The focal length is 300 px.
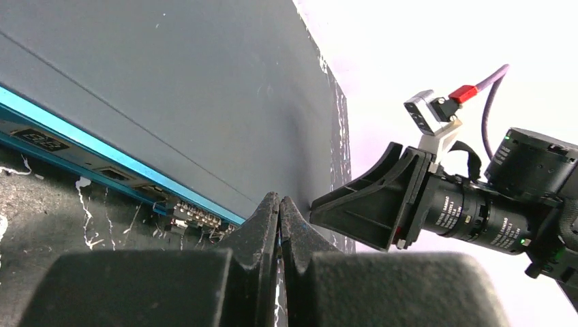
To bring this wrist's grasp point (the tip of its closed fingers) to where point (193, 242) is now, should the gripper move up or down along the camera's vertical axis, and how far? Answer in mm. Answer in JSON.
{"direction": "down", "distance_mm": 39}

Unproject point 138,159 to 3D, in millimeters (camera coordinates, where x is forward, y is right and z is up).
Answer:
(133, -66, 3)

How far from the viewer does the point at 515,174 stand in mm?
262

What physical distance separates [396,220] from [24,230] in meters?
0.264

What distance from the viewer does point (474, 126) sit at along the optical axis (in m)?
0.685

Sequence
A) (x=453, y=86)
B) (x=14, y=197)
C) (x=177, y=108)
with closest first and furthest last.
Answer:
1. (x=14, y=197)
2. (x=177, y=108)
3. (x=453, y=86)

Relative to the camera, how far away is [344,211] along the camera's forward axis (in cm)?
29.2

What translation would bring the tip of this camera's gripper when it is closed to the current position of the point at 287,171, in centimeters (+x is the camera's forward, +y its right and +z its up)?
(14.2, 0.6, 1.3)

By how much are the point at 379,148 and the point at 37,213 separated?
2.651 ft

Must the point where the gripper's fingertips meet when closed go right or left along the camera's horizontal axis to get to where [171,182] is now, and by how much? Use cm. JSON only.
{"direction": "left", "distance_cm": 5.5}

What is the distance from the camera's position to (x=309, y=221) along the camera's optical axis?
0.331m

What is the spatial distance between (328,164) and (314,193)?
0.301 ft

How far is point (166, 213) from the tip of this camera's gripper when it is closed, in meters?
0.067

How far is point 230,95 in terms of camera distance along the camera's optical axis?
21.0cm

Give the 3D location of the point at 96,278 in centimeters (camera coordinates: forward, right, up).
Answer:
(3.2, -2.0, -1.2)

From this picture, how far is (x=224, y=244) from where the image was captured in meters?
0.082

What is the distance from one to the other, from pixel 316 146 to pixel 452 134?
16.3 cm

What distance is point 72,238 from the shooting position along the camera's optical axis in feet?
0.470

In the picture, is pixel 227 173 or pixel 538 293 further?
pixel 538 293

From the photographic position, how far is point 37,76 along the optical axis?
9.9 cm

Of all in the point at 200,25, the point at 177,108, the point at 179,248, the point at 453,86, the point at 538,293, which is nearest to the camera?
the point at 177,108

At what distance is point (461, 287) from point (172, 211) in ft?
0.513

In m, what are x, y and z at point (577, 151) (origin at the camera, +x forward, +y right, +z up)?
(0.244, 0.246, 0.012)

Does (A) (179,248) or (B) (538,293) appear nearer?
(A) (179,248)

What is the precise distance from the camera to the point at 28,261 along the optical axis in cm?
12.6

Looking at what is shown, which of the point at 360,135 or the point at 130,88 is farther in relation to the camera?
the point at 360,135

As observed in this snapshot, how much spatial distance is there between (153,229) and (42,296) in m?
0.171
